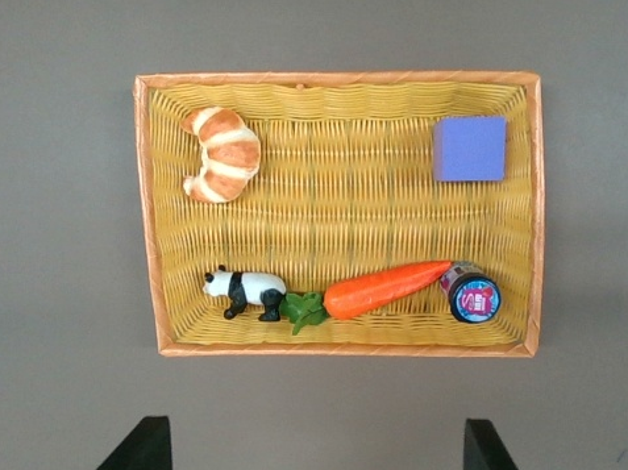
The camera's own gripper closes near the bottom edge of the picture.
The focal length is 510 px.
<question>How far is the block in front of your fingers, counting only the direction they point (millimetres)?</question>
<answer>around 341 mm</answer>
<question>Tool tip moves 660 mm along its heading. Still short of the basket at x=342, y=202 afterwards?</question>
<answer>no</answer>
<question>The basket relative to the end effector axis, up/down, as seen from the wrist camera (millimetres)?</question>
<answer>up: 87 mm</answer>
